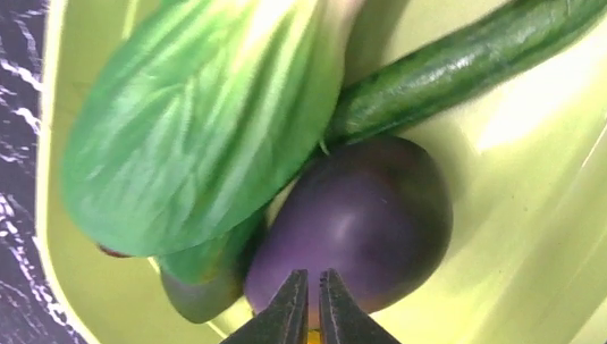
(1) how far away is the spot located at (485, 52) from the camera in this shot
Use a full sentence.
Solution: The camera is separated from the spot located at (485, 52) by 20.1 centimetres.
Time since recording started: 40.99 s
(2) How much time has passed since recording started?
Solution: 40.99 seconds have passed since recording started.
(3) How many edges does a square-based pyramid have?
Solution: Eight edges
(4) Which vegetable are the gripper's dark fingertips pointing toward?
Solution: The eggplant
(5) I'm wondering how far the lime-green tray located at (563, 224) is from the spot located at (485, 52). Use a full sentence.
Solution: The lime-green tray located at (563, 224) lies at a distance from the spot located at (485, 52) of about 8.5 centimetres.
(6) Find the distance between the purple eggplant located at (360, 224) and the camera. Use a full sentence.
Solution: The range from the camera to the purple eggplant located at (360, 224) is 19.7 centimetres.
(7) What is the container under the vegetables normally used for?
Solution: It is normally used for holding or carrying things together.
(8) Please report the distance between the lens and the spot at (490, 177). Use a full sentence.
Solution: Judging by eye, the spot at (490, 177) is 23.5 centimetres from the camera.
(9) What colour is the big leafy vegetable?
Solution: The leafy vegetable is green, fading to a paler shade near its stem.
